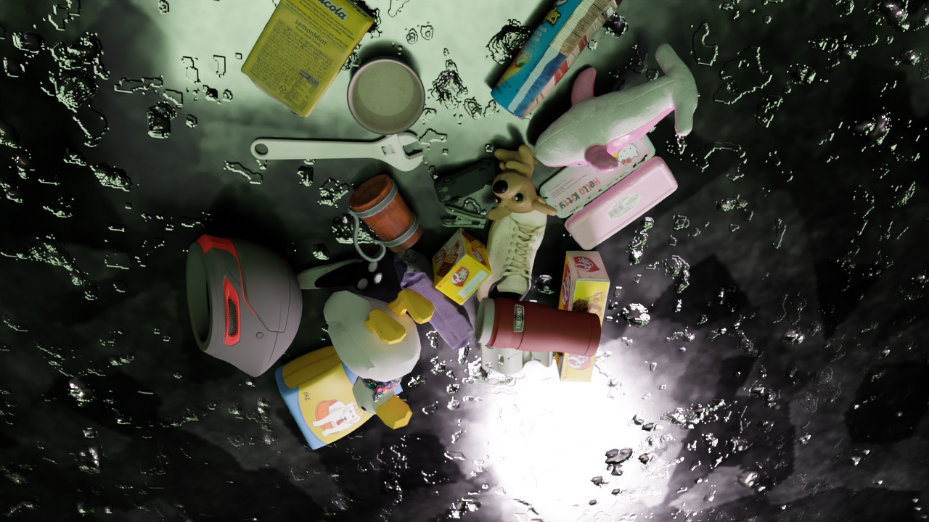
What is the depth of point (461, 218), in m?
1.14
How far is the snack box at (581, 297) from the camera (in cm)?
123.4
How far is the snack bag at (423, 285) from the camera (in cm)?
118.6
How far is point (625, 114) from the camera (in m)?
0.97
